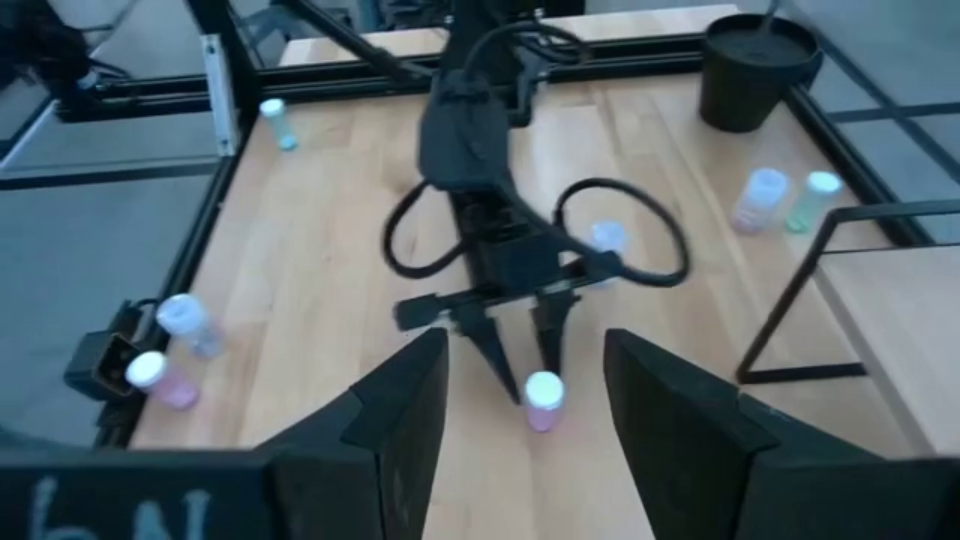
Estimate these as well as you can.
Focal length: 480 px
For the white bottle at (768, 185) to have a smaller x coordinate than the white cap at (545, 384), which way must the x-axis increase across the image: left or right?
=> Left
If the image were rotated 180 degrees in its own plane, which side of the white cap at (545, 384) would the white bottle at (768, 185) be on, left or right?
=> Left
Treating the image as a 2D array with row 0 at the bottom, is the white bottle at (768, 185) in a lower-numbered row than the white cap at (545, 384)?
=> No
